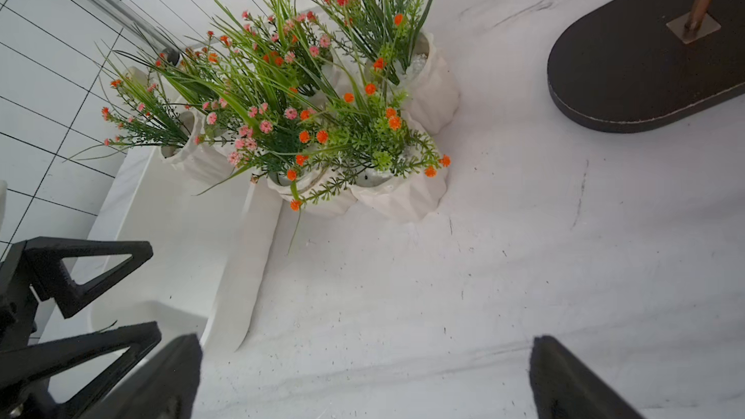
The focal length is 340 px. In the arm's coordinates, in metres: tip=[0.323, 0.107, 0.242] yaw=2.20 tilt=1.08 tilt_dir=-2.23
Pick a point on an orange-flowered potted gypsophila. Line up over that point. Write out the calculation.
Orange-flowered potted gypsophila: pixel (383, 22)
Going straight down, the gripper lands at: (500, 373)
Error right in the image ≈ -0.029 m
Error up in the image ≈ 0.245 m
Image right, in the arm's axes = (cos(yaw), sin(yaw)) = (cos(2.20), sin(2.20)) = (-0.589, 0.808)
Image up, in the arm's axes = (-sin(yaw), cos(yaw)) = (-0.808, -0.589)
Move = error right × image right + error up × image up = -0.029 × (-0.589, 0.808) + 0.245 × (-0.808, -0.589) = (-0.181, -0.168) m
Target = tip + move = (0.323, 0.107) + (-0.181, -0.168) = (0.142, -0.061) m
Length of the move = √((-0.181)² + (-0.168)²) = 0.247 m
Lined up to begin with (within 0.02 m)? 0.247 ≥ 0.02, so no
